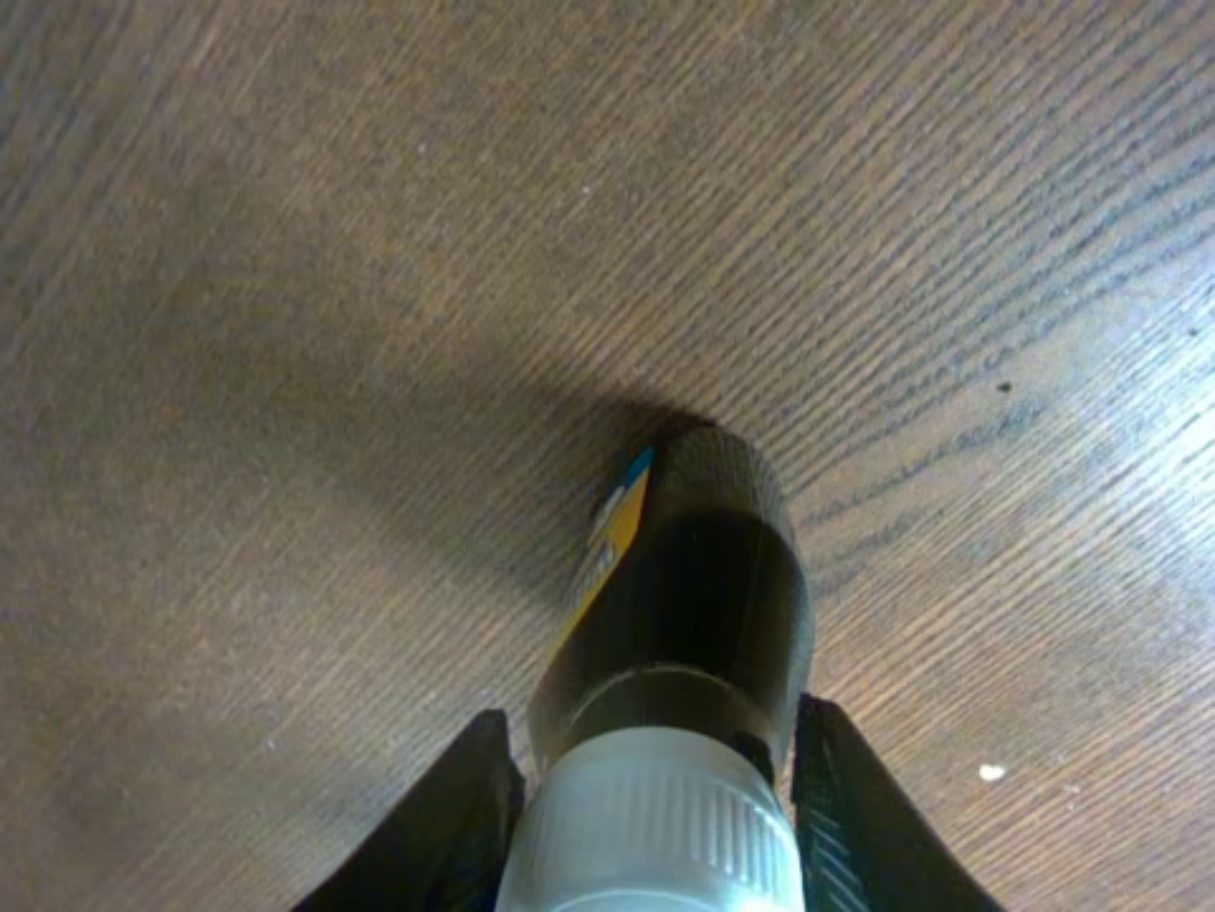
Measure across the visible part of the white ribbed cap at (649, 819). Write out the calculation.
True size ≈ 2.5 cm
Endpoints: (522, 819), (785, 819)
Size in the image = 785 - 522 = 263 px
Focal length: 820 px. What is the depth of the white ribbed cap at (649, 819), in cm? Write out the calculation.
Distance from the camera = focal length · true size / size in the image = 820 · 2.5 / 263 = 7.8 cm
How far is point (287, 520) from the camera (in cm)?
18.8
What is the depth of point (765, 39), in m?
0.149
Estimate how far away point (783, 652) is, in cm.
10.7
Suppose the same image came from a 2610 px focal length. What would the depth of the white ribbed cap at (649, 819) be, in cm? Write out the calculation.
Distance from the camera = focal length · true size / size in the image = 2610 · 2.5 / 263 = 24.8 cm
